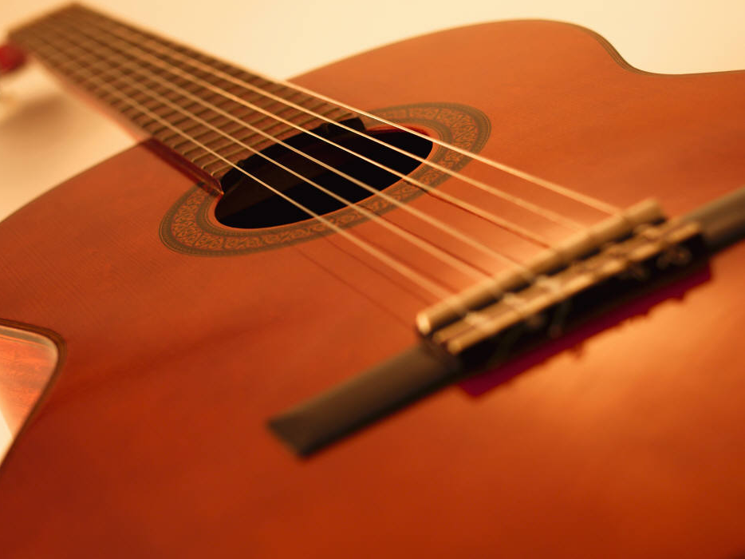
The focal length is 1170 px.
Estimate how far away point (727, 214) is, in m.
0.522
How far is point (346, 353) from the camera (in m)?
0.526
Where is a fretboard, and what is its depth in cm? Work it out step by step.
Location: (173, 89)
Edge pixels: (14, 29), (344, 120)
Size in pixels = sqrt((344 - 14)^2 + (120 - 29)^2) = 342 px
Actual size ≈ 24.5 cm
Distance = focal length * actual size / size in pixels = 1170 * 24.5 / 342 = 83.8 cm
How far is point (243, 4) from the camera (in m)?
1.243
